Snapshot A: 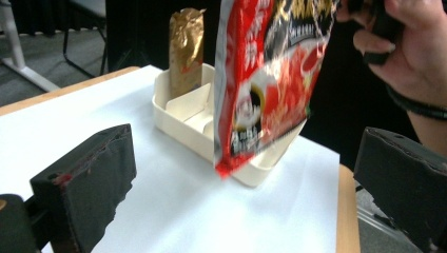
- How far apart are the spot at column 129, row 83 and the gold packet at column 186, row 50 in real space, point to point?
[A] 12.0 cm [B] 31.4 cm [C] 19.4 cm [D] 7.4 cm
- [C] 19.4 cm
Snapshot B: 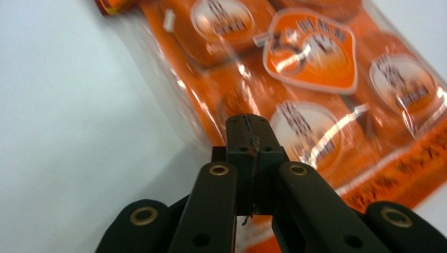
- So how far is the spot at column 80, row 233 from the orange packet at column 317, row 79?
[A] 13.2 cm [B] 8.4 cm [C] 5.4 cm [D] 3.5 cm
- [A] 13.2 cm
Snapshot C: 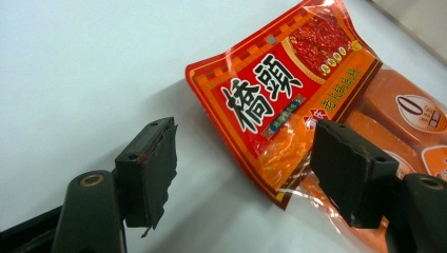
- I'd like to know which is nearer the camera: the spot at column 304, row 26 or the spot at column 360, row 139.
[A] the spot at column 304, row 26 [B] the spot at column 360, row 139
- [B] the spot at column 360, row 139
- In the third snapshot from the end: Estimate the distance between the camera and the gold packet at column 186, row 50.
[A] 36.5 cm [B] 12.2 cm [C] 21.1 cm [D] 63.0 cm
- [A] 36.5 cm
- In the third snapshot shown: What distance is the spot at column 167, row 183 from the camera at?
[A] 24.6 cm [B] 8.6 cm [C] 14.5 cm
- [B] 8.6 cm
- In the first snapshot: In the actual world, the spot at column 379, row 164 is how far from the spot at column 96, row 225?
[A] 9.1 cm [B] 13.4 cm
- [A] 9.1 cm
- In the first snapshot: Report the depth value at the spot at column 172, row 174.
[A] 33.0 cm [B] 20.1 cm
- [A] 33.0 cm
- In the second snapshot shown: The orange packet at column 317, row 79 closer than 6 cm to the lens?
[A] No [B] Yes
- [A] No
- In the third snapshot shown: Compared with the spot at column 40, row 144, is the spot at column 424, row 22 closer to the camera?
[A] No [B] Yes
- [A] No
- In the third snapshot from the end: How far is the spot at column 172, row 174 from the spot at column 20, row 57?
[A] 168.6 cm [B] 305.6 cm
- [A] 168.6 cm
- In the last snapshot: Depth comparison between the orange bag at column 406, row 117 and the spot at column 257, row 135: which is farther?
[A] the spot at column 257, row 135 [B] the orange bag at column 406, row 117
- [B] the orange bag at column 406, row 117
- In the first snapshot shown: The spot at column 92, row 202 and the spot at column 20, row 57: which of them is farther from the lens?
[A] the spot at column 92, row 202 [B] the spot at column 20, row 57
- [B] the spot at column 20, row 57
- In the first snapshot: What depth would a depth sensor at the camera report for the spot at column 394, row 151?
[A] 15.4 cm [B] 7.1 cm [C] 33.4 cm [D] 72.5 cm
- [B] 7.1 cm
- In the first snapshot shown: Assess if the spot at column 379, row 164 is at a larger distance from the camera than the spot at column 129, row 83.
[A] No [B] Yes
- [A] No
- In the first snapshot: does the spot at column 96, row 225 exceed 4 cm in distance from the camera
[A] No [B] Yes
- [B] Yes
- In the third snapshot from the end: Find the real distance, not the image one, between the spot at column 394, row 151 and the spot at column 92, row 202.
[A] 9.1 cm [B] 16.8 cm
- [A] 9.1 cm
